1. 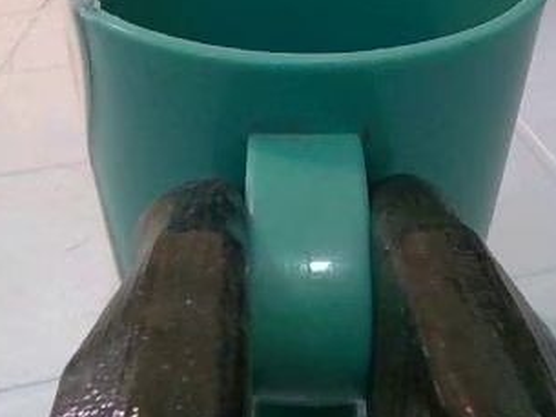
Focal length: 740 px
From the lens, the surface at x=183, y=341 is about 63 mm away.
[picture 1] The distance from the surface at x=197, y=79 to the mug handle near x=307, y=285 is 30 mm.
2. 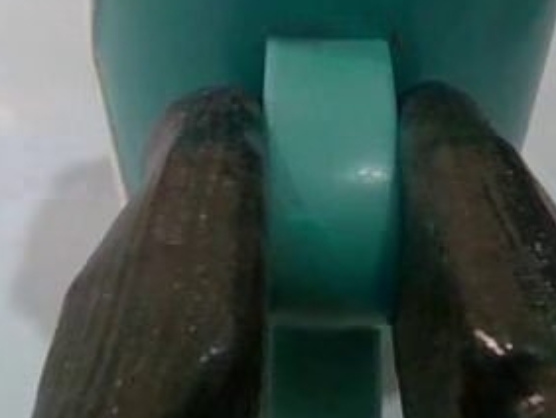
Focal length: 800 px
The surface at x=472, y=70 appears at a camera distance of 101 mm.
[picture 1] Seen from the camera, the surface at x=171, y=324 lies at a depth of 64 mm.
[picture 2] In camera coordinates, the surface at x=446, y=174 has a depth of 71 mm.
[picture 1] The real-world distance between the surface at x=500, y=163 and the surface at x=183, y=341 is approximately 78 mm.
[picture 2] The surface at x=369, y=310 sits 80 mm from the camera.
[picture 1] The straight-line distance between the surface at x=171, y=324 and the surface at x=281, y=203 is 25 mm.
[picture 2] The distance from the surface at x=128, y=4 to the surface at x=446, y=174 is 51 mm.
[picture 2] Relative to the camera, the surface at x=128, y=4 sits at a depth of 101 mm.
